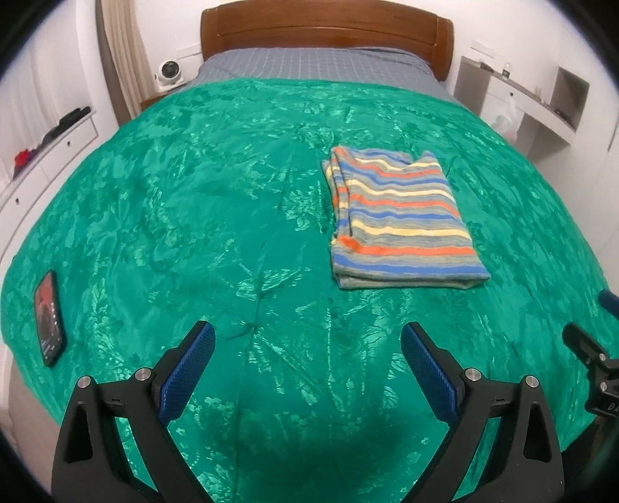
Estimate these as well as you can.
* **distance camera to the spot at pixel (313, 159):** 0.369 m.
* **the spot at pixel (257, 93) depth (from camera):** 0.668 m.
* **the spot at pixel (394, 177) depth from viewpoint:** 0.324 m.
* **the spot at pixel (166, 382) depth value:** 0.061 m.
